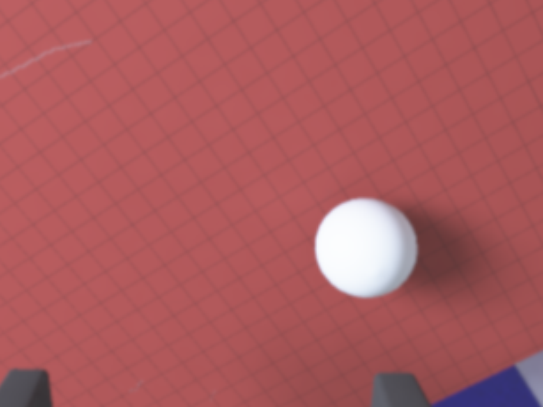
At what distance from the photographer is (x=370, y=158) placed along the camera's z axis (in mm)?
183

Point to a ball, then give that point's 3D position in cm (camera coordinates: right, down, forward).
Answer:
(367,248), at (2.4, 1.1, 16.6)

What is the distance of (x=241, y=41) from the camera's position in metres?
0.17

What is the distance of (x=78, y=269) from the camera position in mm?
192

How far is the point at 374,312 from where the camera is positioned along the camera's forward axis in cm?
20.4

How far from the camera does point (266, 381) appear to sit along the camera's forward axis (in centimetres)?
21.3
